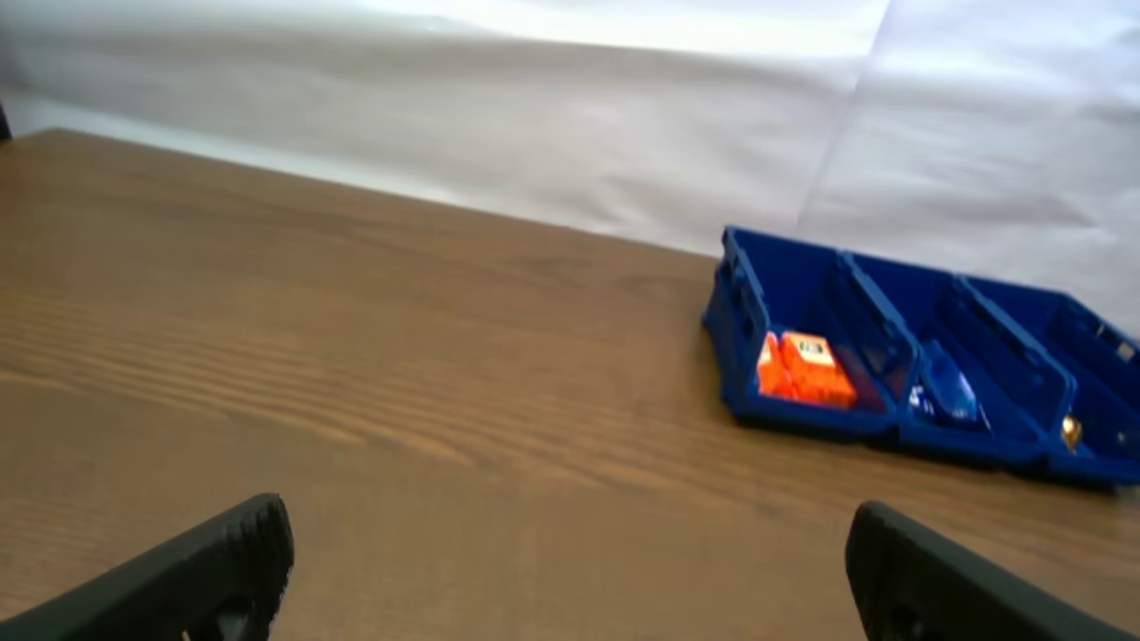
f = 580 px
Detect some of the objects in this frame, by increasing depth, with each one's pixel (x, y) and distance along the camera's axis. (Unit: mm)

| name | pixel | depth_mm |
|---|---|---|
| blue plastic bin | [1023, 394] | 383 |
| orange snack packet | [816, 376] | 389 |
| blue snack packet | [943, 394] | 393 |
| orange snack packet | [773, 378] | 395 |
| gold wrapped object | [1071, 428] | 418 |
| blue plastic bin | [1103, 362] | 421 |
| blue plastic bin | [763, 282] | 484 |

